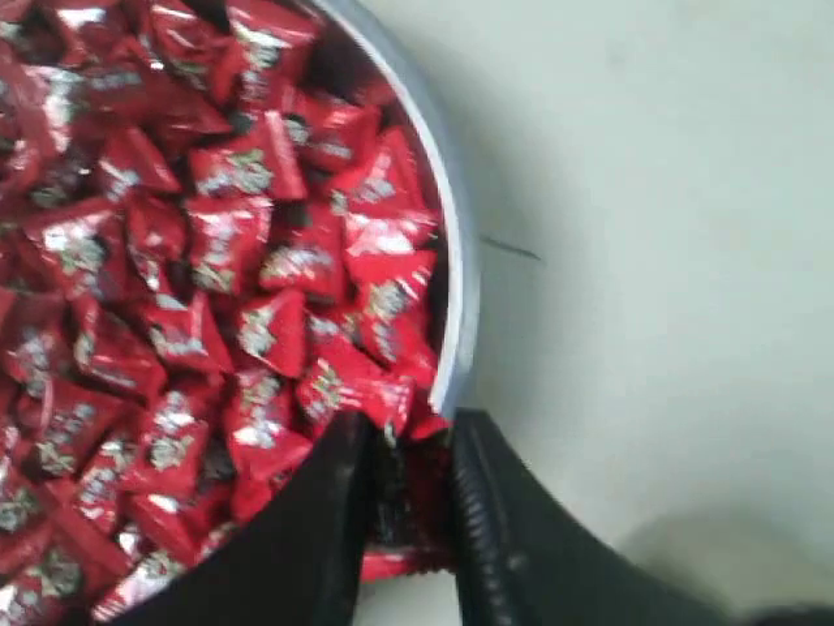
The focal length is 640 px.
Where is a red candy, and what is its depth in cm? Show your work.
Location: (230, 227)
Edge pixels: (229, 200), (229, 294)
Size in pixels = 294 − 200 = 94 px
Physical size ≈ 3.1 cm
Depth = focal length × physical size / size in pixels = 640 × 3.1 / 94 = 21.1 cm
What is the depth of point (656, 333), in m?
0.220
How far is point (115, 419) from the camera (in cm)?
21.6
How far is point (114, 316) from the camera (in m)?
0.214
